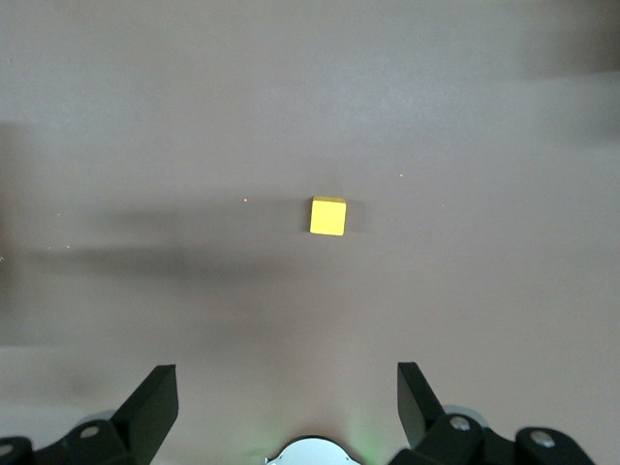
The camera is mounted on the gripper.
The block near (327, 208) appears at a camera distance of 22 in.
To center on the block near (327, 208), the arm must translate right.
